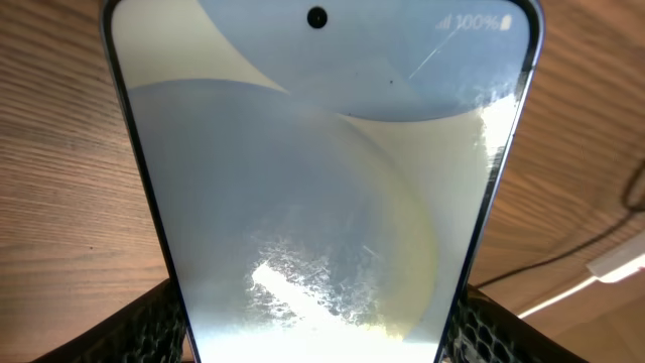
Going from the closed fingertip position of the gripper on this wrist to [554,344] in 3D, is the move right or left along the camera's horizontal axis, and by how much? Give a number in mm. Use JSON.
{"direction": "right", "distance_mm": 45}

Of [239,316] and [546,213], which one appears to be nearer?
[239,316]

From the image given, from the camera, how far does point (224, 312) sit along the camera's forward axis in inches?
3.48

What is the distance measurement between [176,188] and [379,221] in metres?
0.04

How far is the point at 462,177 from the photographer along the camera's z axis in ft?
0.22

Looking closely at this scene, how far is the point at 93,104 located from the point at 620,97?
0.31 metres

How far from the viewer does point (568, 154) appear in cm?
25.4

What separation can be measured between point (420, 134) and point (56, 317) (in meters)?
0.32

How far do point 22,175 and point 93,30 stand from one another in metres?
0.09

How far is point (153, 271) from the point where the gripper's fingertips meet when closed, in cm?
19.3

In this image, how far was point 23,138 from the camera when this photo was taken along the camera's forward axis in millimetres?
147

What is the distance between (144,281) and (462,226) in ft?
0.81

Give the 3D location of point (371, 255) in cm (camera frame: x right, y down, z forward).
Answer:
(1.1, 1.7, 7.7)

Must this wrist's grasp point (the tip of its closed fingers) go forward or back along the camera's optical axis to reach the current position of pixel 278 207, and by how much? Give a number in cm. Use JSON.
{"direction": "back", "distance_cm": 2.3}

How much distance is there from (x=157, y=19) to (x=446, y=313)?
0.302ft

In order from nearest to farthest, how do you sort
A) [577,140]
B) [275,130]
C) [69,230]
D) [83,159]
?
1. [275,130]
2. [83,159]
3. [69,230]
4. [577,140]

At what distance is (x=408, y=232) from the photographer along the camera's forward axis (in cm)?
7.4

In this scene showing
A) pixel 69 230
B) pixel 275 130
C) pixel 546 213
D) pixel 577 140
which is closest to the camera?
pixel 275 130

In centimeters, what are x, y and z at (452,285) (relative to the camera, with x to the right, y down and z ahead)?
(3.2, 2.6, 8.1)

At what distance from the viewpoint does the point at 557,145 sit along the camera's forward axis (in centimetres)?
24.2

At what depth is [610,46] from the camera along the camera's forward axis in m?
0.19

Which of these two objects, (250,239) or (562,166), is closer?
(250,239)

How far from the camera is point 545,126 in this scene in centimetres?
22.4

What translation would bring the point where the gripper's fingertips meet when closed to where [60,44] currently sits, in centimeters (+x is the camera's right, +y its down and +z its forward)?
(-10.0, -8.6, 2.9)

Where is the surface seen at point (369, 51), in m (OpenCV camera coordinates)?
(0.008, -0.022, 0.056)

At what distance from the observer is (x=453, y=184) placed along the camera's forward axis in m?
0.07

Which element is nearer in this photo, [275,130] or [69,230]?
[275,130]
